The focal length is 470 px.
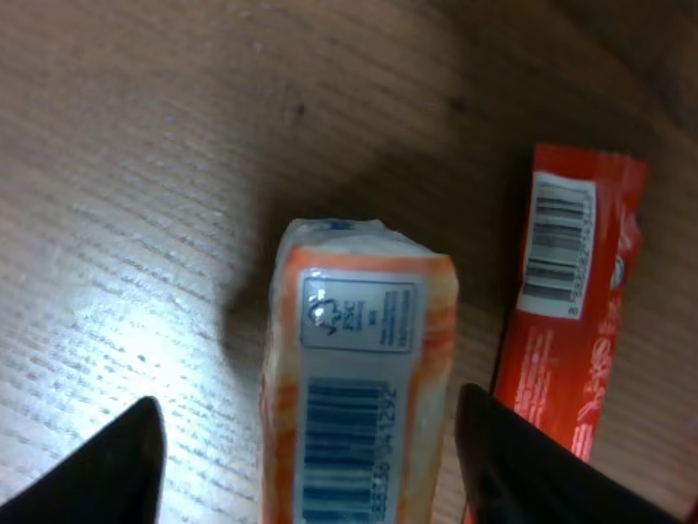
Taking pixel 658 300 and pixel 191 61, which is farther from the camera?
pixel 658 300

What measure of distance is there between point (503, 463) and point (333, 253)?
0.043 meters

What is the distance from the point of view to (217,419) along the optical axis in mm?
124

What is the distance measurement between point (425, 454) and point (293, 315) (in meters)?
0.034

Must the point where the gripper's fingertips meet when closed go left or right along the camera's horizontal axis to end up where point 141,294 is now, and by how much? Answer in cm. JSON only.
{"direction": "left", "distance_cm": 4.3}

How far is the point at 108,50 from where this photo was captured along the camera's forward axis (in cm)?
10.6

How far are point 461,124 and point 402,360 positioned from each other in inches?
2.65

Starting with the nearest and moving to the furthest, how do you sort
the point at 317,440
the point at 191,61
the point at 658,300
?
1. the point at 317,440
2. the point at 191,61
3. the point at 658,300

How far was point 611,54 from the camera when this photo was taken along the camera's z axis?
12.0 cm

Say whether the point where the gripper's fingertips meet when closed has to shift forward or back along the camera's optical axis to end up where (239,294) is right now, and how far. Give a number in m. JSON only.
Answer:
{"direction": "forward", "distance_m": 0.025}

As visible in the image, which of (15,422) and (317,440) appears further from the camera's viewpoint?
(15,422)

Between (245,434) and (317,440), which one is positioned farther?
(245,434)

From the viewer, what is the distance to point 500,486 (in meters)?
0.081

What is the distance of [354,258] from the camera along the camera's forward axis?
0.238 feet

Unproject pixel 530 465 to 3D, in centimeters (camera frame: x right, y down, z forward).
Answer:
(2.6, 2.9, 7.0)

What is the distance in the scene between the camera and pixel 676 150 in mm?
126

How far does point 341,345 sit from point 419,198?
0.188ft

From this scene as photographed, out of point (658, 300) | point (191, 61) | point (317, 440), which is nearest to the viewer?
point (317, 440)

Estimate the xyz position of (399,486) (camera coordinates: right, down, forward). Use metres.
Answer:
(0.008, 0.039, 0.083)

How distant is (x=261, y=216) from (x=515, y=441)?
7.4 centimetres

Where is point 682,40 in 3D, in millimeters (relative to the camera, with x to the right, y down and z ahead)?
(80, -53, 121)

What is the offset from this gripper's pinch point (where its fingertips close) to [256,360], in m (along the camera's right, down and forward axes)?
(-0.014, -0.009, 0.028)

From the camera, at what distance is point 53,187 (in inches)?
4.30

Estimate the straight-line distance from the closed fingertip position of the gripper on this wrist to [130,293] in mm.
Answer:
57

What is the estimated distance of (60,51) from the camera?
104 millimetres

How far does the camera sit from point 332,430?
7.7 centimetres
